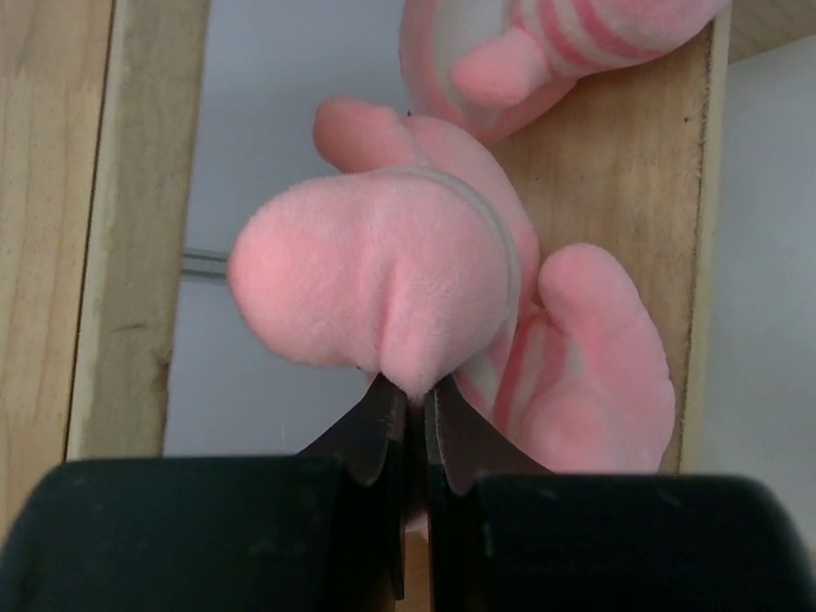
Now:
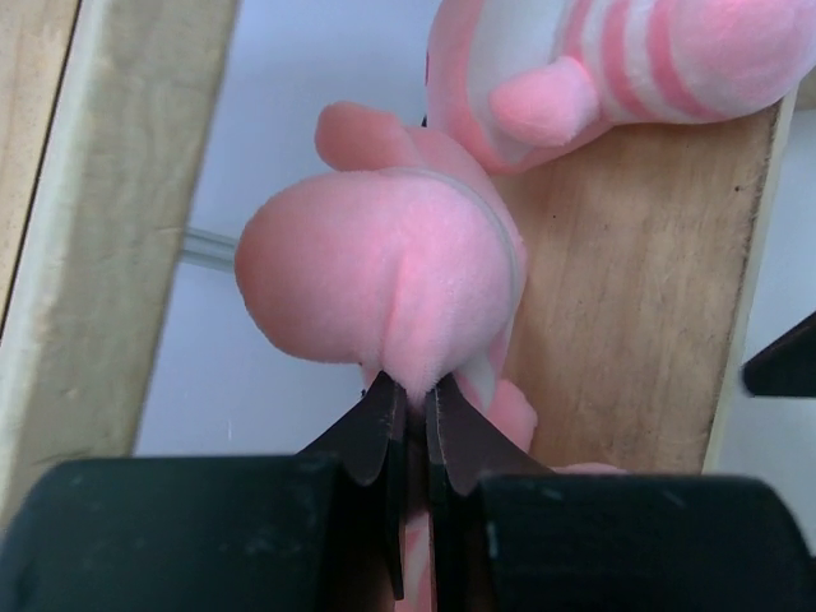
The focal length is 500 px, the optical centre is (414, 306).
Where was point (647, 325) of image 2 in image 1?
[626, 257]
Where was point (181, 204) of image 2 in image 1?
[185, 157]
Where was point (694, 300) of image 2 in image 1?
[662, 225]
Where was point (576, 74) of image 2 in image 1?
[521, 39]
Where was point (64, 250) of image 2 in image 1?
[114, 191]
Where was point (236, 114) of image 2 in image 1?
[253, 142]
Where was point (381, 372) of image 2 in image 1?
on the gripper
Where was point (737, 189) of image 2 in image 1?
[686, 119]
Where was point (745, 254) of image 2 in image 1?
[699, 175]
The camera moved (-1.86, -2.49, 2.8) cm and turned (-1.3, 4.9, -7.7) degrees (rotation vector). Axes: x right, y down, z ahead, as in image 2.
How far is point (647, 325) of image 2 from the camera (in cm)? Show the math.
In image 1: (626, 257)
Lens distortion: small
With the camera's turn undone = (626, 257) rotated by (1.3, -4.9, 7.7) degrees = (583, 272)
Shift in x = 583 - 647 = -64 px
Pixels from centre = 583 - 414 = 169 px
Depth = (focal length * move right - pixels from centre * move ahead) / shift = (500 * (-1.86) - 169 * 2.8) / (-64) = (-930 - 473.2) / (-64) = -1403.2 / (-64) = 21.9 cm
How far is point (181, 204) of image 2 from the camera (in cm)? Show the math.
In image 1: (185, 157)
Lens distortion: small
With the camera's turn undone = (185, 157) rotated by (1.3, -4.9, 7.7) degrees = (153, 104)
Shift in y = 104 - 204 = -100 px
Pixels from centre = 104 - 306 = -202 px
Depth = (focal length * move down - pixels from centre * move ahead) / shift = (500 * (-2.49) - (-202) * 2.8) / (-100) = (-1245 - (-565.6)) / (-100) = -679.4 / (-100) = 6.8 cm
